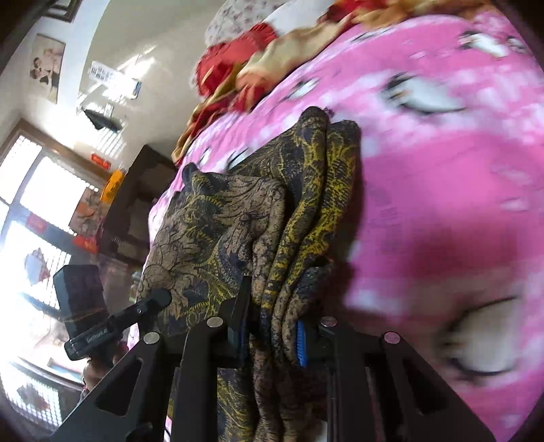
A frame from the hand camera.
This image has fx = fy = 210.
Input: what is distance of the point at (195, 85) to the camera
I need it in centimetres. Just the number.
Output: 72.9
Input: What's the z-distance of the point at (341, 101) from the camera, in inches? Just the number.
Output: 4.5
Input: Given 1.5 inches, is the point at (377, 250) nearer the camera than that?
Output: no
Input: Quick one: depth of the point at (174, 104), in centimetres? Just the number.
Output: 115.1
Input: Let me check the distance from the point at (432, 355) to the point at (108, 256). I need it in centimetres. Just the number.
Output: 243.6
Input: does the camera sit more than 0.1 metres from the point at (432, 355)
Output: no
